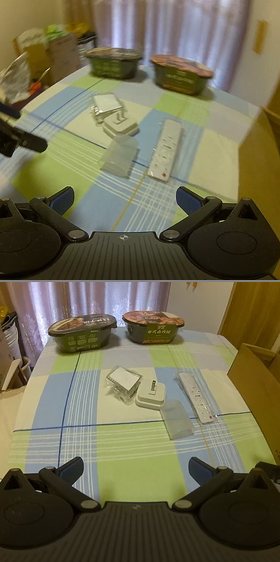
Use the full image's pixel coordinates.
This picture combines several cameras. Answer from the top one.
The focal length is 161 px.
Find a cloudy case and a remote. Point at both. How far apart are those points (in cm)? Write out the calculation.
Cloudy case: at (118, 157), depth ≈ 29.0 cm
Remote: at (165, 148), depth ≈ 30.1 cm
Gap in the image plane ≈ 9.0 cm
Depth gap = 30.1 - 29.0 = 1.1 cm
Straight-line distance = √(gap in the image plane² + depth gap²) = √(9.0² + 1.1²) = 9.1 cm
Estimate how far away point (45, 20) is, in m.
1.163
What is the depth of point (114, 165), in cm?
28.2
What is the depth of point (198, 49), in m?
1.035
